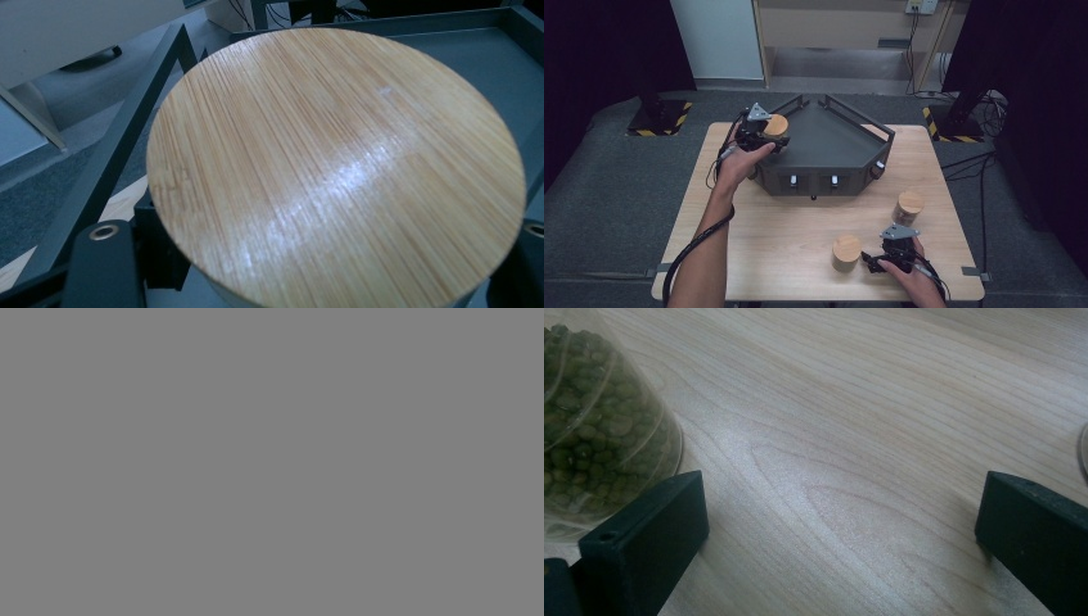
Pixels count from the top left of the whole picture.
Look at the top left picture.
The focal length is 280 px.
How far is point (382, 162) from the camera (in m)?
0.070
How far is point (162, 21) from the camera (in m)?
1.410
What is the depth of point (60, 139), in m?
1.378
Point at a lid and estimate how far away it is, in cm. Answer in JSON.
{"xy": [334, 168], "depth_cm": 7.0}
